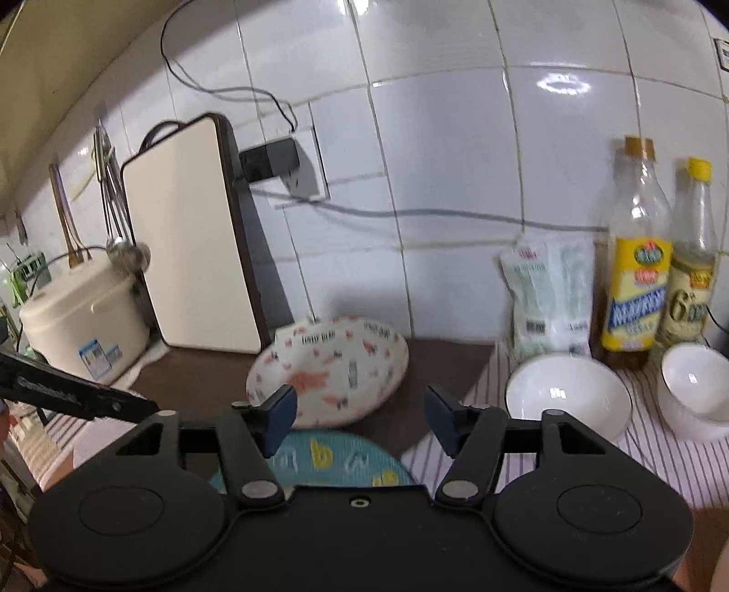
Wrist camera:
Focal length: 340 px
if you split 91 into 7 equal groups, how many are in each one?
there are 13 in each group.
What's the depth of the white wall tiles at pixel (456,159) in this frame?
328 mm
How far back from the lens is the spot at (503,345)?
405 mm
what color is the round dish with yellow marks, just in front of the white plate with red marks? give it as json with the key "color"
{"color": "teal"}
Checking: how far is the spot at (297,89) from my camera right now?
333 mm
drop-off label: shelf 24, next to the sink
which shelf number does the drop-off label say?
shelf 24
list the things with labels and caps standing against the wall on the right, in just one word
bottles
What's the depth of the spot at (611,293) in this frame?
281 mm
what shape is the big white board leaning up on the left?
rectangular with rounded corners
